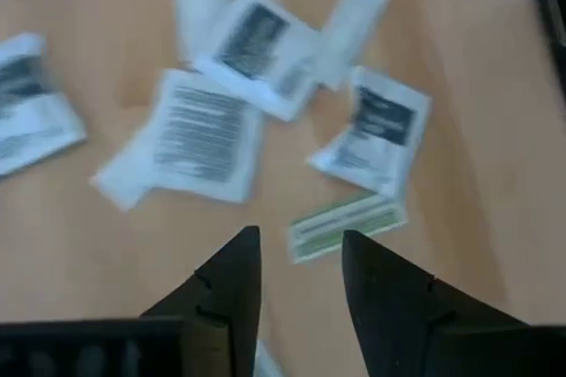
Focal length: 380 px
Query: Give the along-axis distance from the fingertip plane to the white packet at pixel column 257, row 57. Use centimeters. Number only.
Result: 10
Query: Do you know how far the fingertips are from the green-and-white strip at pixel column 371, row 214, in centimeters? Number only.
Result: 9
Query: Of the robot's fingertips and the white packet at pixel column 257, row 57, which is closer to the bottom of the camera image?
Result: the robot's fingertips
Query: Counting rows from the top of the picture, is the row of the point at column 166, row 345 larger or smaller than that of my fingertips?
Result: larger
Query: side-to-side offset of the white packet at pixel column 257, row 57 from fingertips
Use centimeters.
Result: 2 left
